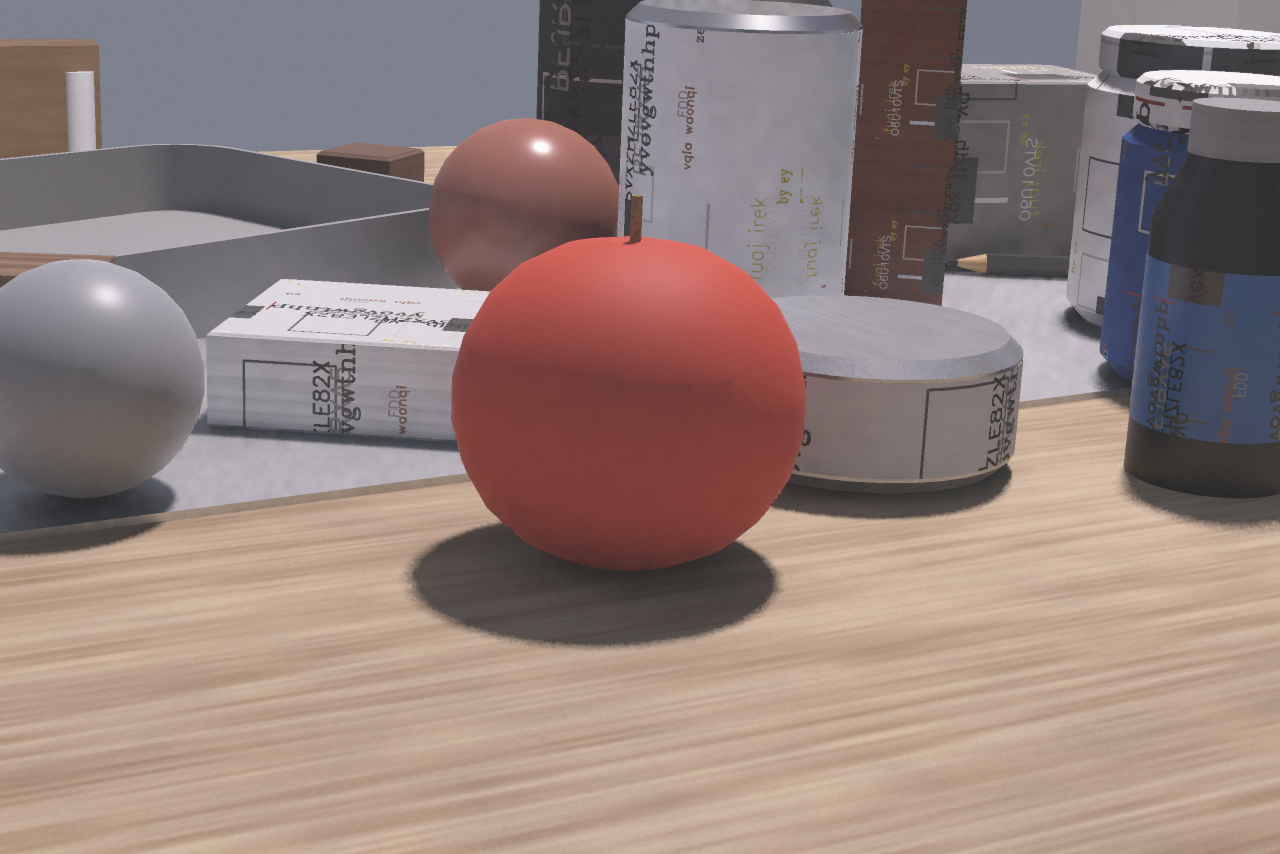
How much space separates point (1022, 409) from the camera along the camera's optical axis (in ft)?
2.003

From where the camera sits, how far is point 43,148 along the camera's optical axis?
77.76 inches

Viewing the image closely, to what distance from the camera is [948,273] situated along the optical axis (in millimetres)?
801

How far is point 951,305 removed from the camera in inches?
29.21

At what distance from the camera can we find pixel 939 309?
0.567 metres

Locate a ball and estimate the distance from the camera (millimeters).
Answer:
(93, 378), 455 millimeters

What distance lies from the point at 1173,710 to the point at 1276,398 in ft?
0.521

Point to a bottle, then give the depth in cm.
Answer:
[1213, 313], 52.0 cm

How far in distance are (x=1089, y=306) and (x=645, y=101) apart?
0.192 meters

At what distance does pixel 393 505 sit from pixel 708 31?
7.44 inches

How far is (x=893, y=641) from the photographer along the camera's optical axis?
423mm

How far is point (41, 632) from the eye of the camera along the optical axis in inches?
16.06

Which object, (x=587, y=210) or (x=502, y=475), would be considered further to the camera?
(x=587, y=210)

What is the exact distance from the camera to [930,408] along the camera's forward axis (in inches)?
19.96

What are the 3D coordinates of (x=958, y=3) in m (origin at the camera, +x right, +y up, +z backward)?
(0.106, 0.140, -0.669)

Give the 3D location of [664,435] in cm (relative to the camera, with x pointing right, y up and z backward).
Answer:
(0.5, -0.2, -41.9)

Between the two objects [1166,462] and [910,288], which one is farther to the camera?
[910,288]

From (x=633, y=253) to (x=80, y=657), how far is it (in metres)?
0.143

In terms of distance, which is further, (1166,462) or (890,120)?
(890,120)
